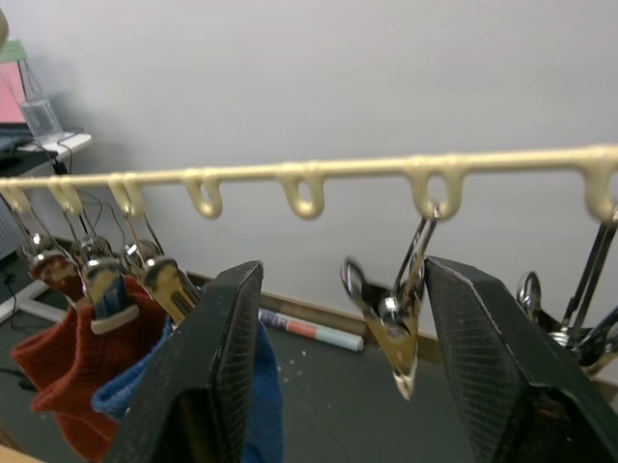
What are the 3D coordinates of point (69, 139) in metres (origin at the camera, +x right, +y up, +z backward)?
(-0.619, 0.232, -0.965)

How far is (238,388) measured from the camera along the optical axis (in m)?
0.07

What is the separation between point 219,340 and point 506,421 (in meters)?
0.05

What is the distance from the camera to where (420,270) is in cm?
12.1

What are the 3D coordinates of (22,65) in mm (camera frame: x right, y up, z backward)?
(-735, 423, -959)

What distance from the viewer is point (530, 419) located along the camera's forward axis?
6.0 centimetres

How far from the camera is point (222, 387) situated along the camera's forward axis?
2.44 inches

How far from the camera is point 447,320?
0.09m

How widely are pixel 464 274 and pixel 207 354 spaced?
58mm

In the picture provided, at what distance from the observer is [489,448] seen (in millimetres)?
69

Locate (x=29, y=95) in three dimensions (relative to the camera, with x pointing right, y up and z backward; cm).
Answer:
(-73.3, 35.3, -98.0)

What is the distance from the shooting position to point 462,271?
0.09 meters

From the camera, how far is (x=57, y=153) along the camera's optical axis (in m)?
0.91

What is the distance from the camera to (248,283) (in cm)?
8.6

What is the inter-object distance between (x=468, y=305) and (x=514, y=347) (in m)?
0.02
